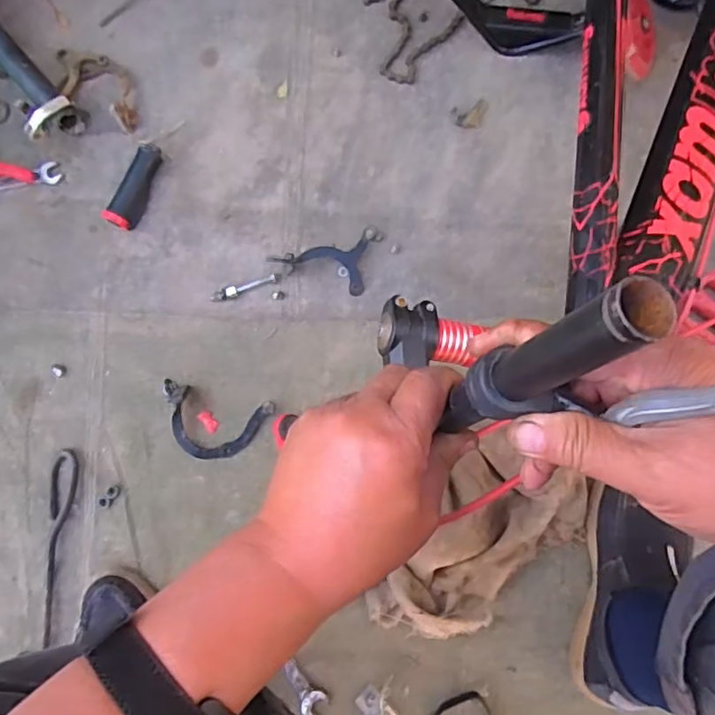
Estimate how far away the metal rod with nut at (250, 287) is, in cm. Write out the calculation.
Edge pixels: (211, 298), (282, 278)
True span ≈ 8.7 cm
Span in the image = √((282 - 211)² + (298 - 278)²) = 74 px
Focal length ≈ 600 px
Depth = focal length × true span / span in the image = 600 × 8.7 / 74 = 70.5 cm
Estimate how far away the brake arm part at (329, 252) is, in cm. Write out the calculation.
Edge pixels: (267, 259), (380, 233)
True span ≈ 13.6 cm
Span in the image = √((380 - 267)² + (259 - 233)²) = 116 px
Depth = focal length × true span / span in the image = 600 × 13.6 / 116 = 70.3 cm
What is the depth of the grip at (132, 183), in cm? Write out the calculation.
Edge pixels: (159, 147), (116, 226)
True span ≈ 10.7 cm
Span in the image = √((159 - 116)² + (226 - 147)²) = 90 px
Depth = focal length × true span / span in the image = 600 × 10.7 / 90 = 71.3 cm
